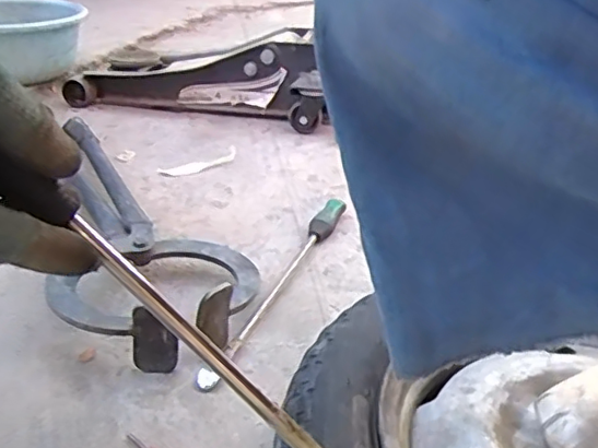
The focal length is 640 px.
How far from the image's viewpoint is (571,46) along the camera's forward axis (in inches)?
9.70

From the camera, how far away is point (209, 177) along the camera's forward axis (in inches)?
39.15

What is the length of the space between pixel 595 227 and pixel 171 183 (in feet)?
2.332

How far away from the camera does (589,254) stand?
368 millimetres

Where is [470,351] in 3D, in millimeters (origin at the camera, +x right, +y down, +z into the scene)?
(100, 74, 377)

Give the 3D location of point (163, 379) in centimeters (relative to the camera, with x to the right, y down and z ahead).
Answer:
(-12.3, 14.2, 58.1)

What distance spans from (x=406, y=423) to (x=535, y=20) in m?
0.325

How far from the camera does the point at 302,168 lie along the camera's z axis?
3.327ft

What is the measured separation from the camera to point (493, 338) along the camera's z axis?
1.224 ft

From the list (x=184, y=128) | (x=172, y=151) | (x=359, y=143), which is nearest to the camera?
(x=359, y=143)

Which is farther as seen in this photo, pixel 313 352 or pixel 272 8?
pixel 272 8

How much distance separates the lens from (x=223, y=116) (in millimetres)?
1262

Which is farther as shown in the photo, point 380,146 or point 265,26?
point 265,26

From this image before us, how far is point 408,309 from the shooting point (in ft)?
1.162

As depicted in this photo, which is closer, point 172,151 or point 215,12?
point 172,151

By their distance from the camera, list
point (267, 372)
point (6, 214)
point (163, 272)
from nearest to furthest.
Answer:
point (6, 214), point (267, 372), point (163, 272)

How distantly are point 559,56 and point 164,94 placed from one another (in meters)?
1.095

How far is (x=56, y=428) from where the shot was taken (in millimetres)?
525

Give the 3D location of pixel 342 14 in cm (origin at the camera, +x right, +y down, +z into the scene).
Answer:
(1.9, -9.0, 27.6)

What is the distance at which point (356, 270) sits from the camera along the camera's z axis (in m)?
0.769

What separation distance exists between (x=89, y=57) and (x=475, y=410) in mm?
1382

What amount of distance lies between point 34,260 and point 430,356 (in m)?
0.226

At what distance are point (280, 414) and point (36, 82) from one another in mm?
1188
